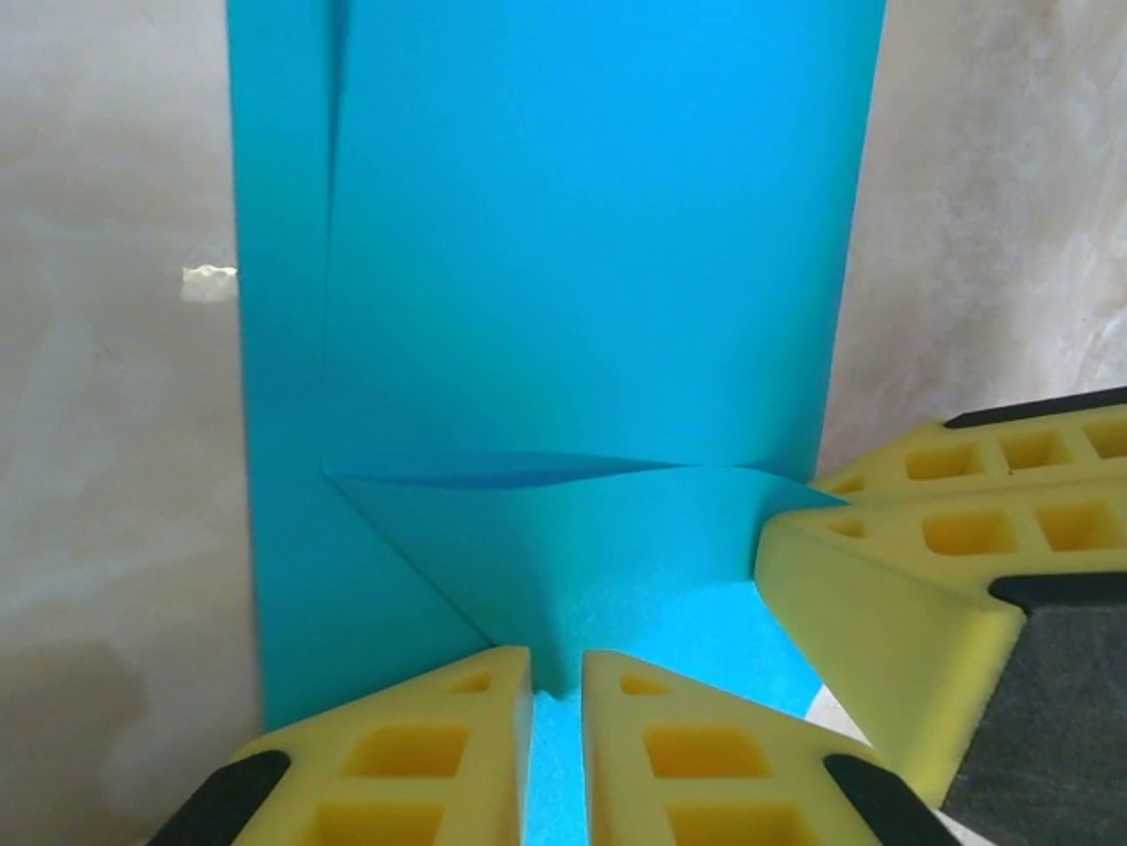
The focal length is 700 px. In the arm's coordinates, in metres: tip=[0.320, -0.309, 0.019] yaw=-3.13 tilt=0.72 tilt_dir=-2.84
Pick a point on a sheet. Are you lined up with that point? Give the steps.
Sheet: pixel (581, 265)
Going straight down, the gripper lands at: (543, 671)
Gap right in the image ≈ 0.007 m
Gap up in the image ≈ 0.055 m
Image right, in the arm's axes = (cos(yaw), sin(yaw)) = (cos(-3.13), sin(-3.13)) = (-1.000, -0.012)
Image up, in the arm's axes = (-sin(yaw), cos(yaw)) = (0.012, -1.000)
Move = gap right × image right + gap up × image up = 0.007 × (-1.000, -0.012) + 0.055 × (0.012, -1.000) = (-0.006, -0.055) m
Goal = tip + move = (0.320, -0.309) + (-0.006, -0.055) = (0.314, -0.364) m
Length of the move = √((-0.006)² + (-0.055)²) = 0.055 m
Lined up (within 0.02 m)? 0.055 ≥ 0.02, so no
